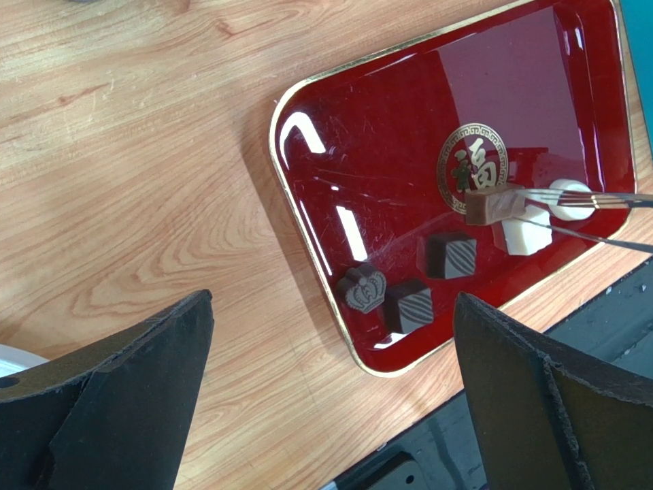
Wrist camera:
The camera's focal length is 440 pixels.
Question: What's the as-the-crow-flies distance from the spot at pixel (x=356, y=133) to the brown chocolate at (x=492, y=205)? (in m)
Answer: 0.095 meters

Question: How far back from the lens is the brown chocolate at (x=492, y=205)? (in m)
Answer: 0.263 meters

Question: From where this photo was taken, how far away is the spot at pixel (x=325, y=96)? (in m)
Answer: 0.225 meters

Question: Which one is closer up, the spot at pixel (x=356, y=133) or the spot at pixel (x=615, y=181)?
Answer: The spot at pixel (x=356, y=133)

Question: Say the depth of the spot at pixel (x=408, y=324). (in m)
Answer: 0.252 meters

